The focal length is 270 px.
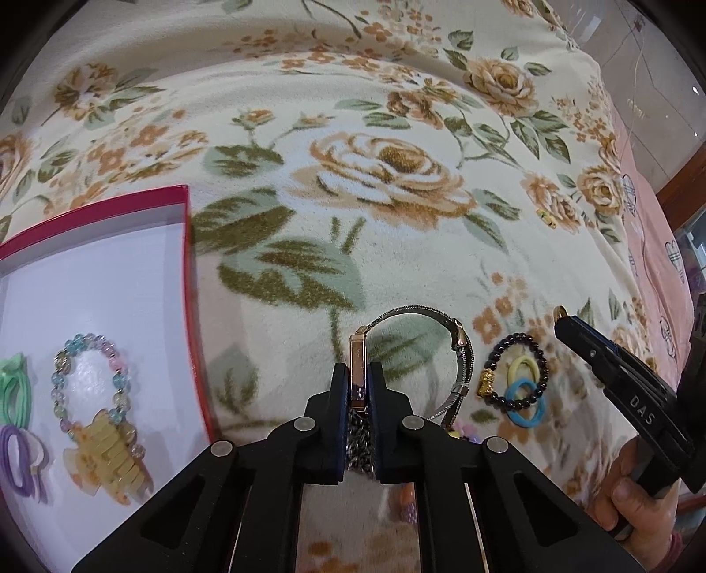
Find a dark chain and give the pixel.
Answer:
(359, 445)

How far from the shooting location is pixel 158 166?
0.156m

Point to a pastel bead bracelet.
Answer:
(85,375)

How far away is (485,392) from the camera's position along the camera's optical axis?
155 mm

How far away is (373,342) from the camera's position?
0.153 m

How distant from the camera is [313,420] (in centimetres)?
8.0

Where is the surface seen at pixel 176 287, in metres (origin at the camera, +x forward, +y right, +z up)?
(0.128, -0.101, 0.008)

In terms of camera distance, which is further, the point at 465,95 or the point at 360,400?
the point at 465,95

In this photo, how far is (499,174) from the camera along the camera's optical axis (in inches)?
10.88

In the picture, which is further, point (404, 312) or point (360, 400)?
point (404, 312)

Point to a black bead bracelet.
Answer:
[514, 370]

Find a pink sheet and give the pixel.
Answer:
[653,247]

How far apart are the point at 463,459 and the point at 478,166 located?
0.305 m

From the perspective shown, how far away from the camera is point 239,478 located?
61 millimetres

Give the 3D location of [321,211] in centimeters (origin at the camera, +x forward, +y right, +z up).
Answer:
(17.7, -2.4, 6.2)

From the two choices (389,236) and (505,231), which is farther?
(505,231)

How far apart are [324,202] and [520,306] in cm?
17.3

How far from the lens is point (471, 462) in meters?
0.064

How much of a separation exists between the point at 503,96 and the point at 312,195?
47.7 centimetres

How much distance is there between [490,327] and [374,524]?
5.83 inches

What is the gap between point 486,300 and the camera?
18.6 cm

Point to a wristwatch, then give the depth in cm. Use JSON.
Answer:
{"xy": [358, 370], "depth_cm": 11.3}

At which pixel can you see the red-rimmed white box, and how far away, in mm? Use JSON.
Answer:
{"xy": [187, 265], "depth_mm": 115}
